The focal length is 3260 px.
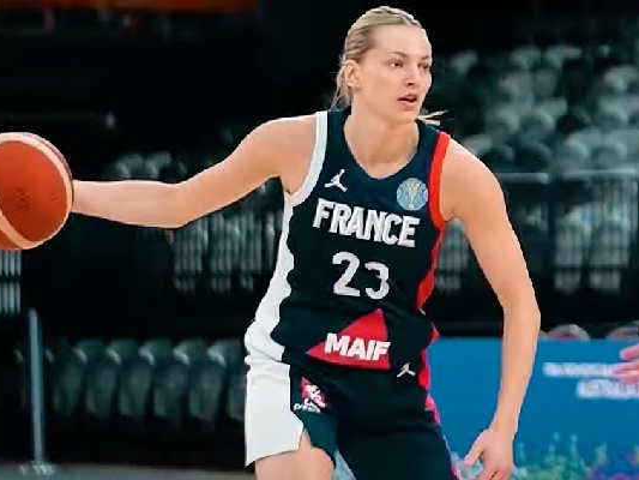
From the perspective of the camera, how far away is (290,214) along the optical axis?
8.27 metres

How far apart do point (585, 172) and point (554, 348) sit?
4.07m

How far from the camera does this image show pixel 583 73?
23.0m

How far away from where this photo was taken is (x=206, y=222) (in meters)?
19.4

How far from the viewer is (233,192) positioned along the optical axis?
334 inches

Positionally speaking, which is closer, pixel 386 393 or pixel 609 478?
pixel 386 393

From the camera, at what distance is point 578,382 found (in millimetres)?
13597

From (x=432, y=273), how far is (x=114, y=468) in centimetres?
1189

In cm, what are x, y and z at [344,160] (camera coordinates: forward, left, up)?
(813, -6, 20)

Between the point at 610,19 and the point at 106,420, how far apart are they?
22.8 ft

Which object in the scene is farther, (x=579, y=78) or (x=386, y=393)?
(x=579, y=78)

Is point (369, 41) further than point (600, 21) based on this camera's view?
No

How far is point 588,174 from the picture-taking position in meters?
17.5

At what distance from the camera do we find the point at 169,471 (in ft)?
64.6

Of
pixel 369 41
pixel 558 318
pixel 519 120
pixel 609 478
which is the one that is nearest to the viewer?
pixel 369 41

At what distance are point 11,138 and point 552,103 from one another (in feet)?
45.0

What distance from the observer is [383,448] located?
8119mm

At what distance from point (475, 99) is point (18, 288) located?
3.76 m

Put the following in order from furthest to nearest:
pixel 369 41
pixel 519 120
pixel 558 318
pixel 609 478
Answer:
1. pixel 519 120
2. pixel 558 318
3. pixel 609 478
4. pixel 369 41

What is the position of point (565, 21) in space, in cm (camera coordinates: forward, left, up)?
(2557, -192, 171)

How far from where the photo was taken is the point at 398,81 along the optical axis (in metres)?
7.98

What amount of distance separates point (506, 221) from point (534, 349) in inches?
13.4

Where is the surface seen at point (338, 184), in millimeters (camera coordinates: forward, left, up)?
(8087, -48, 138)
